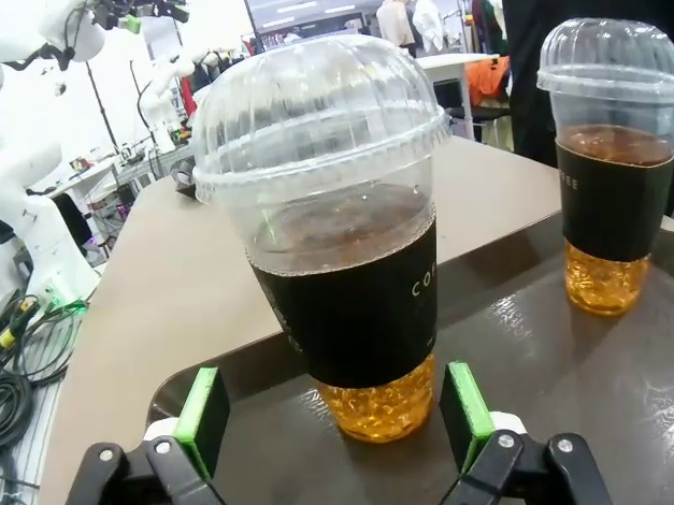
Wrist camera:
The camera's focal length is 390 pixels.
What's the range from the camera to the point at x=582, y=87? Tell me briefly.

14.8 cm from the camera.

What's the range from the camera to the point at x=563, y=82? Tell me briefly.

15.6 cm from the camera.

What's the range from the camera to the point at x=608, y=464? Tell me briefly.

13.0 cm from the camera.

